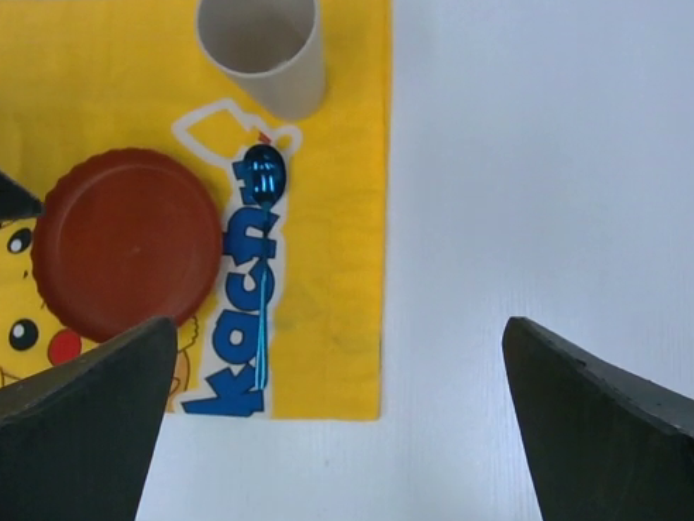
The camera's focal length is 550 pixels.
In this picture, how far from the camera is point (232, 110)?
50cm
In terms of distance to the camera, which is greater: point (484, 116) or point (76, 472)?
Point (484, 116)
how far is it point (484, 116) to point (174, 91)
28cm
Along the camera's viewing axis, how much farther is point (306, 219) than point (93, 490)?
38cm
Estimate the distance between the camera and point (251, 484).
47cm
